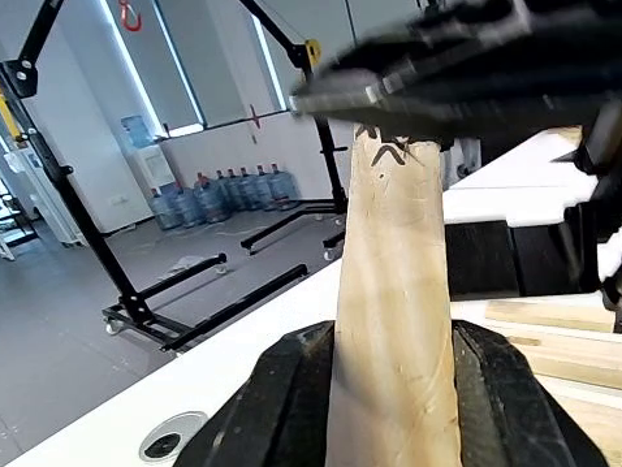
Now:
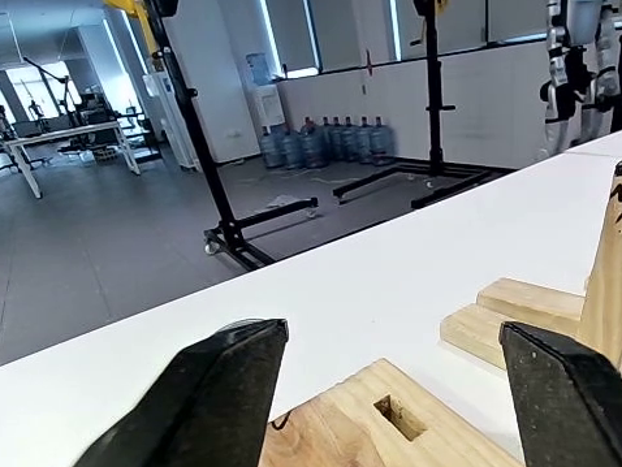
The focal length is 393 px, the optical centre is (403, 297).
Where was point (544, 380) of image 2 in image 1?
on the gripper
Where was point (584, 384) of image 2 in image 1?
on the gripper
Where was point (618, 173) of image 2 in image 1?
moved
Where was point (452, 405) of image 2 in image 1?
hidden
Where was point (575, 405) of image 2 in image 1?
on the gripper
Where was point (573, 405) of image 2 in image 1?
on the gripper
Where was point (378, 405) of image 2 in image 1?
out of view
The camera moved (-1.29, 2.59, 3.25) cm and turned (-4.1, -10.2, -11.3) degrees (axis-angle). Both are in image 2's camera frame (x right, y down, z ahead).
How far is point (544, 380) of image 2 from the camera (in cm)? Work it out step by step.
Match in image 1: it moves with the camera, so can't triangulate
Estimated depth ~ 7.5 cm
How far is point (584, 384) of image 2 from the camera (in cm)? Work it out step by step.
Match in image 1: it moves with the camera, so can't triangulate
Estimated depth ~ 6.5 cm
